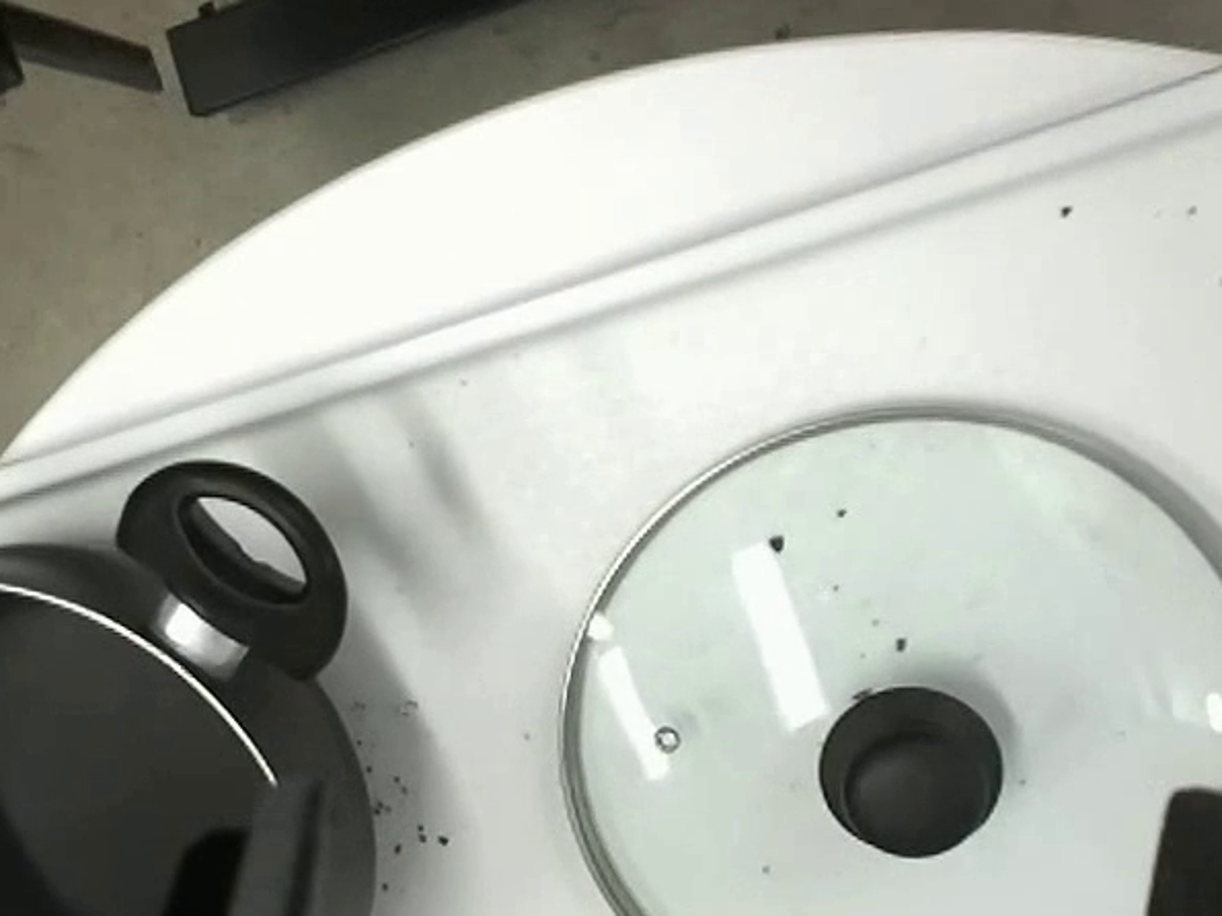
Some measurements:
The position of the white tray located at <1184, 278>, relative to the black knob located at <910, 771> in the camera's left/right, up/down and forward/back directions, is 8.5 centimetres to the right, 15.9 centimetres up and 1.1 centimetres back.
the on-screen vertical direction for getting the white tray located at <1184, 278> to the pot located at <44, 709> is down
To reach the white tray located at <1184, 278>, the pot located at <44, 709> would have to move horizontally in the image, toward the right.
